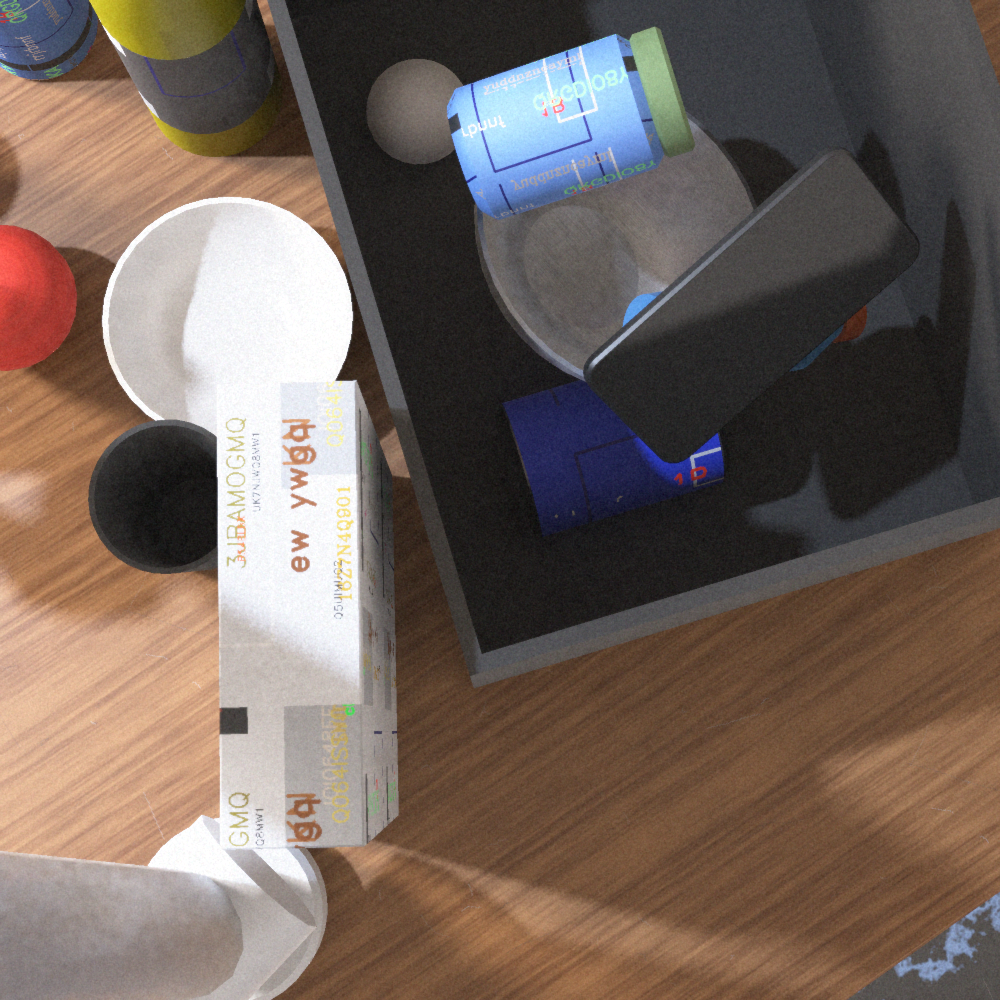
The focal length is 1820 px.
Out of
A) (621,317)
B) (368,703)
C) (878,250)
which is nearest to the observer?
(368,703)

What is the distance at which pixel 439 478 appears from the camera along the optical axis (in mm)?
1004

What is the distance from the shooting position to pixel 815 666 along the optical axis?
99.5 cm

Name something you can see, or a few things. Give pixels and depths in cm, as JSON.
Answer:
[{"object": "cup", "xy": [159, 497], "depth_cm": 99.3}, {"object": "can", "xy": [590, 460], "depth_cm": 93.2}]

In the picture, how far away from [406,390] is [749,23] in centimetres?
28.8

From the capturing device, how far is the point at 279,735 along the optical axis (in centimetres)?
71.7

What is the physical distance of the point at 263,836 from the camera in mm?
712

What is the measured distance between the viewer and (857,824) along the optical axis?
98.5cm

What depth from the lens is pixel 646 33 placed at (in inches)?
32.75

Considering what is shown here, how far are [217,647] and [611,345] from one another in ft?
0.982

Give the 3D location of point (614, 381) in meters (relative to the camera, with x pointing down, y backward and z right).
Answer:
(-0.055, -0.847, 0.053)

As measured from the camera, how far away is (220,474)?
0.730 m

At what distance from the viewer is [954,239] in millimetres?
905

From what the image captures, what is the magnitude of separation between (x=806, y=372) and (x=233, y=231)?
32.6cm

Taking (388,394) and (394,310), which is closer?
(388,394)

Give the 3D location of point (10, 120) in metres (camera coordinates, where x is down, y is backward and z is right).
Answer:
(-0.215, -1.031, -0.277)

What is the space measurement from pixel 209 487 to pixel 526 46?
307 mm

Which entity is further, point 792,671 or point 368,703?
point 792,671
